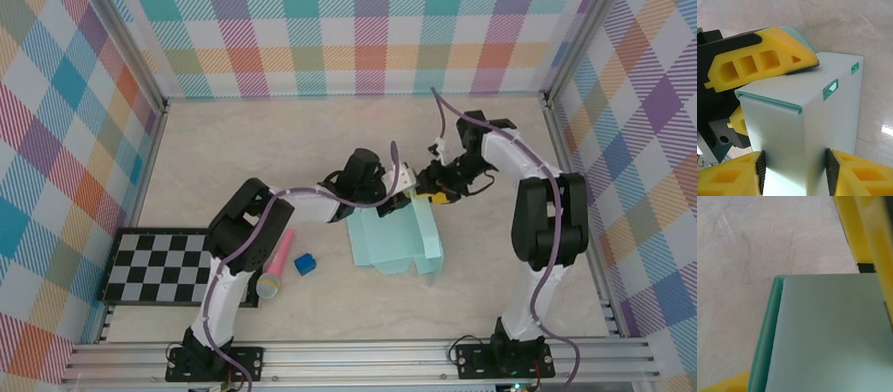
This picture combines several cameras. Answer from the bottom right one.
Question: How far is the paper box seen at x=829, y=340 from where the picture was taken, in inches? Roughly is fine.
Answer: 2 inches

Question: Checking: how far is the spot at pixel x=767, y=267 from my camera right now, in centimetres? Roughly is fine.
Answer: 21 centimetres

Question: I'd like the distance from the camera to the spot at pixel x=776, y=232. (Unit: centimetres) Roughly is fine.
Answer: 25 centimetres

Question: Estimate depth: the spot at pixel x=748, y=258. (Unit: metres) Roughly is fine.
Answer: 0.23 metres

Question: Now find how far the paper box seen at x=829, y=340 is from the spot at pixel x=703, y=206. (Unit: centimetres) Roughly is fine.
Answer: 35 centimetres

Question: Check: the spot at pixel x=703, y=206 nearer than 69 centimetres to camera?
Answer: Yes

